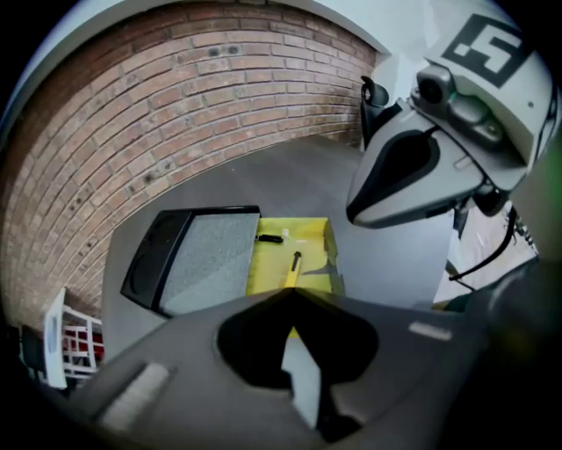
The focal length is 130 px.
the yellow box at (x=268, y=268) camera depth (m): 0.236
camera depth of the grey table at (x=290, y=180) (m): 0.413
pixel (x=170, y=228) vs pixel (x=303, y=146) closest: pixel (x=170, y=228)
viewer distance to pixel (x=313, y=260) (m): 0.244
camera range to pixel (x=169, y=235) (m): 0.204
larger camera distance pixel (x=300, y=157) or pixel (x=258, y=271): pixel (x=300, y=157)
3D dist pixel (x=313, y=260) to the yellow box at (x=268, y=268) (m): 0.087
